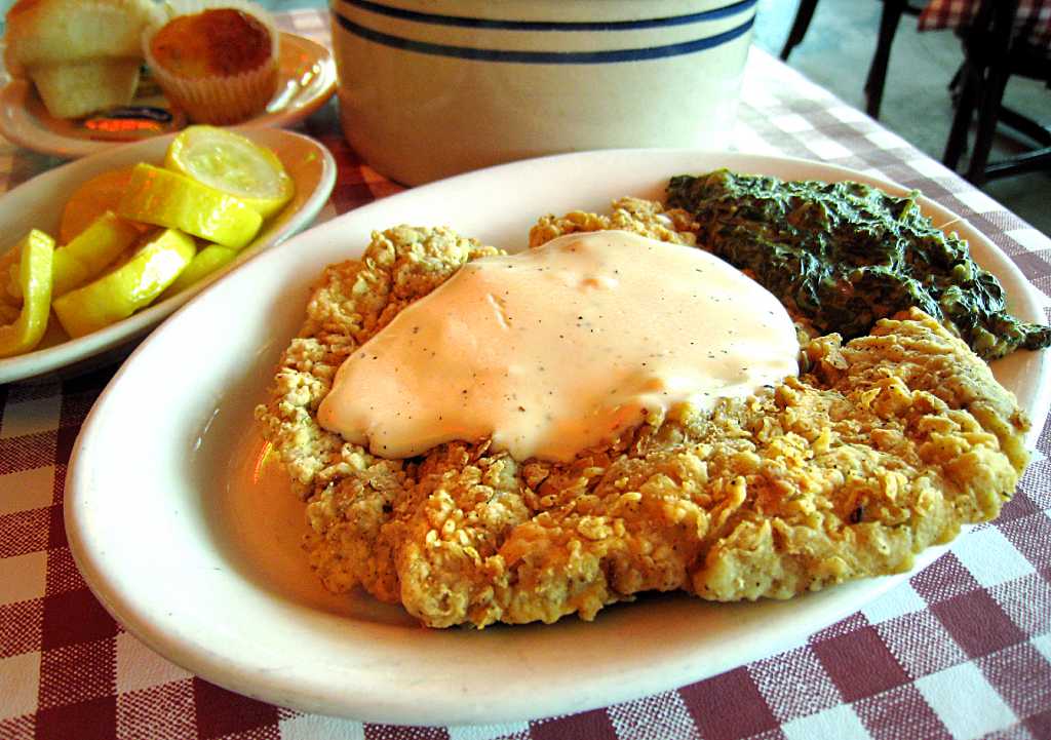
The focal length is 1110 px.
> Is the golden brown crust @ (x=657, y=481) more distant from the camera than 14 cm?
Yes
> Is the white cream gravy @ (x=561, y=349) more distant from the camera than 80 cm?
No
> Is the spot at pixel (x=493, y=446) more distant from the camera than 10 cm?
Yes
> Is the spot at pixel (x=495, y=190) more distant from the camera than 92 cm?
No
> Is the spot at pixel (x=18, y=529) more distant from the camera than 51 cm?
No
> Is the spot at pixel (x=936, y=297) more distant from the camera than 70 cm?
No
